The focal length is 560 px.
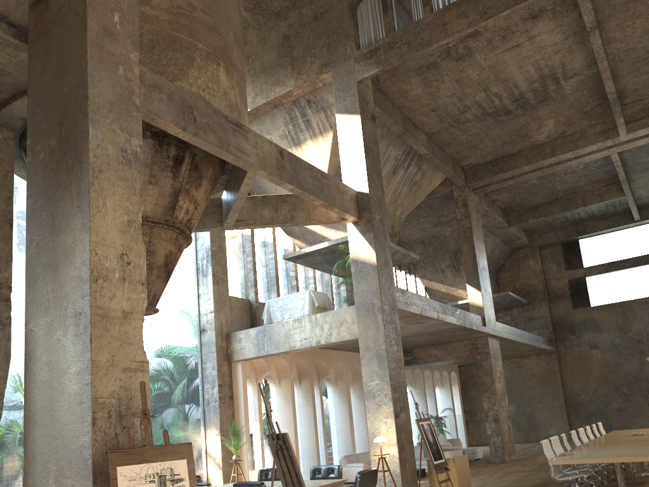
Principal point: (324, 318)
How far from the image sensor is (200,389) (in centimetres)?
4813

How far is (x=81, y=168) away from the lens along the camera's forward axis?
5272 mm

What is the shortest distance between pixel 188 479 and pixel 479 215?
53.3ft

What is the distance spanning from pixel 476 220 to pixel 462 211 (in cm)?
66

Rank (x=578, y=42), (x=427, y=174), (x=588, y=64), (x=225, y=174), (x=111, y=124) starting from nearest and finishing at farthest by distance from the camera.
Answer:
(x=111, y=124) → (x=225, y=174) → (x=578, y=42) → (x=588, y=64) → (x=427, y=174)

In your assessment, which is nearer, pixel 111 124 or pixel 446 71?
pixel 111 124

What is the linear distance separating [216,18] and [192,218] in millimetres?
3164

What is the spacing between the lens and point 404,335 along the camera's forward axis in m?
15.7

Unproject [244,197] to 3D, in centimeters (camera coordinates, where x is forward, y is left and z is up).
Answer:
(996, 143, 217)

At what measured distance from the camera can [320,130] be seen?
537 inches

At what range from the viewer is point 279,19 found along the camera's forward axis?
44.4ft

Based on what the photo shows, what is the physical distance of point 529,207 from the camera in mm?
22268

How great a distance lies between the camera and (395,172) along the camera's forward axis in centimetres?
1618

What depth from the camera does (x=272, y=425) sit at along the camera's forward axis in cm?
622

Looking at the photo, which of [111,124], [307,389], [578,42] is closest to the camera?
[111,124]

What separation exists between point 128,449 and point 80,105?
10.9ft

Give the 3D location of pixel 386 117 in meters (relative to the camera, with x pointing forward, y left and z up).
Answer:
(13.66, -1.52, 4.93)

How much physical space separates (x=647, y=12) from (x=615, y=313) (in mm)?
14872

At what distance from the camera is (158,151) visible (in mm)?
8348

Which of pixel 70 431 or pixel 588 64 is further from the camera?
pixel 588 64

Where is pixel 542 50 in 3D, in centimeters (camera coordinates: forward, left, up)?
(1248, -488, 601)

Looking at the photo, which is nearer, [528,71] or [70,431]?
[70,431]

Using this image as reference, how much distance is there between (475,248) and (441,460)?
9087mm
